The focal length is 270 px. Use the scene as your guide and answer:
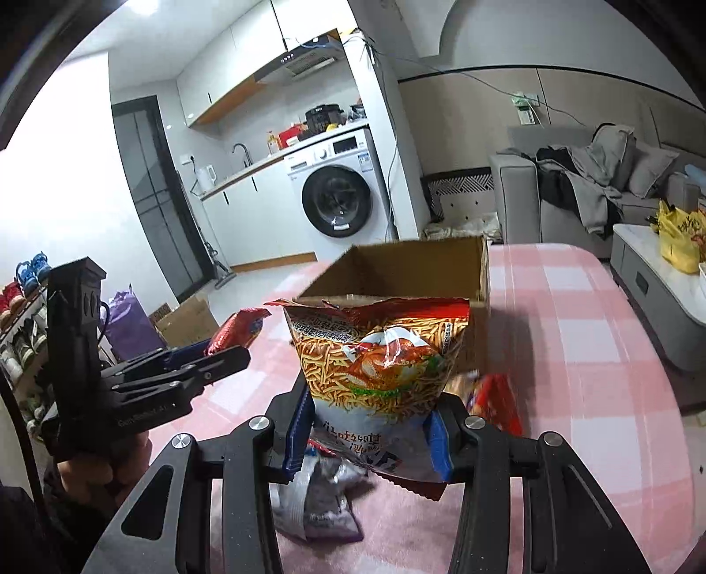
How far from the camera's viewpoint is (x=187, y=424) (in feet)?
1.023

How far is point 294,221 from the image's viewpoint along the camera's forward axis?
6.904ft

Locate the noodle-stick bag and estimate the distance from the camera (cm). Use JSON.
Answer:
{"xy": [382, 367], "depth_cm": 8.5}

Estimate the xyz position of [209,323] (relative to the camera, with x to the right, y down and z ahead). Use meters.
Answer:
(-0.878, 0.106, 1.345)

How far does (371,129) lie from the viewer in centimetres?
140.2

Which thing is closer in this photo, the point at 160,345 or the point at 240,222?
the point at 160,345

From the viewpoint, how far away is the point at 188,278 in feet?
7.554

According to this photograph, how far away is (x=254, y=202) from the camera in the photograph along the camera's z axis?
2125 mm

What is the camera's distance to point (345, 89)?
1.772 m

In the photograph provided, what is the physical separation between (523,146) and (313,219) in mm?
1633

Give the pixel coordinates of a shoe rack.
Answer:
[22,318]

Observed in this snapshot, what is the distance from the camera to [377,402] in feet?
0.287

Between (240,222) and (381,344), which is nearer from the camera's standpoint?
(381,344)

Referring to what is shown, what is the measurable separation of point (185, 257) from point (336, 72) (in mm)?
2259

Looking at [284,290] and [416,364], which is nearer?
[416,364]

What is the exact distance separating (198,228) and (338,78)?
1.985 meters

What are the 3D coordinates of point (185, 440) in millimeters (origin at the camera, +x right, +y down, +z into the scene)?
(-55, 42, 61)

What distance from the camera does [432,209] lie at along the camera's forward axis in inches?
82.83

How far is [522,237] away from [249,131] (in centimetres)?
273.0
